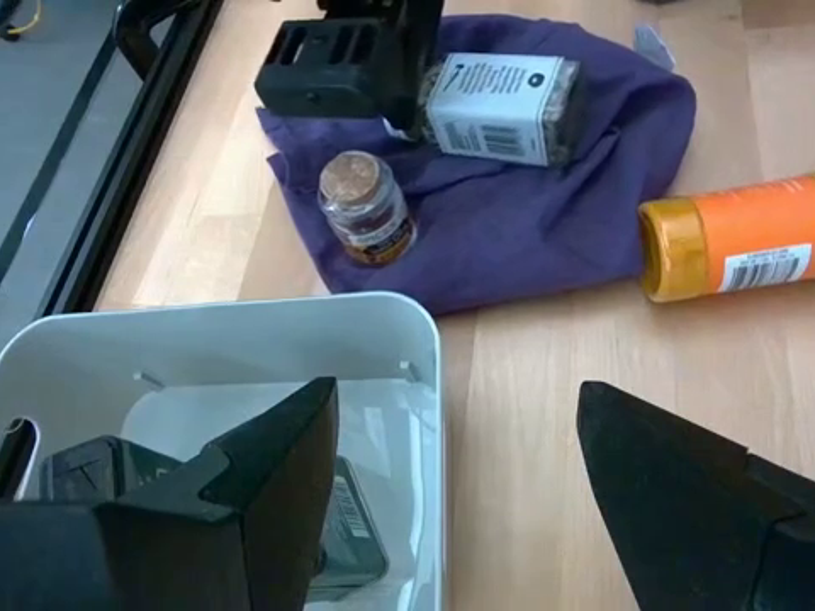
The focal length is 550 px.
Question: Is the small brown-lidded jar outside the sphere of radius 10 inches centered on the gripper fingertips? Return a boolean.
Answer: false

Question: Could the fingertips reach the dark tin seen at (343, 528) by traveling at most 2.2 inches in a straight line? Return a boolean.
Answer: false

